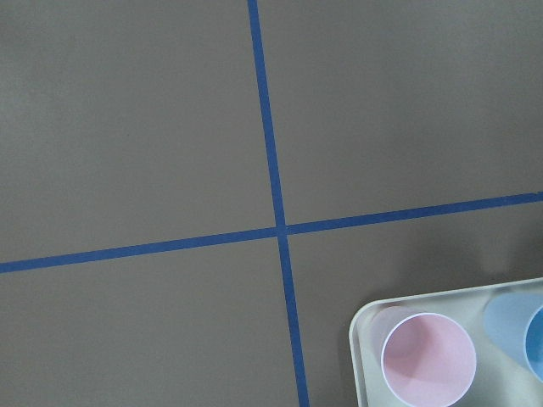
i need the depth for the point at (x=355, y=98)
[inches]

16.2 inches.

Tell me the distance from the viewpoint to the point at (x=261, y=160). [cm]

40.5 centimeters.

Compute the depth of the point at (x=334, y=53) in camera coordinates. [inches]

16.3 inches.

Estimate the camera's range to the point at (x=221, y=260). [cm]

39.8 centimeters.

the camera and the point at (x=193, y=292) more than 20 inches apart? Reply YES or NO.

NO.

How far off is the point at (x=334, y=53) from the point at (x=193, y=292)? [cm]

28.5 centimeters.

